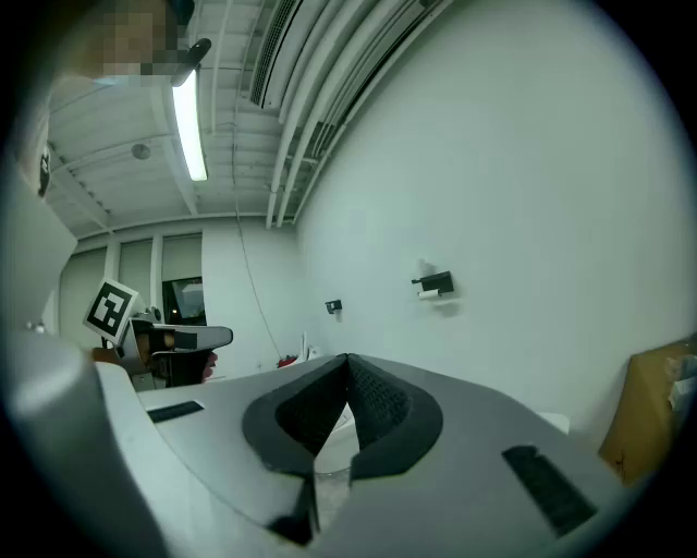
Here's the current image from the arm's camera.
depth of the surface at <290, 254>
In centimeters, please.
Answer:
258.8 centimeters
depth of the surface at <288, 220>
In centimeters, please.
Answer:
253.9 centimeters
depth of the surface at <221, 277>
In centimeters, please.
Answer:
206.9 centimeters
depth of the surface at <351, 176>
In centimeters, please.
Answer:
127.8 centimeters
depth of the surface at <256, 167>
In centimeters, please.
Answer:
171.4 centimeters
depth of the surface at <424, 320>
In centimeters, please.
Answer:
88.1 centimeters
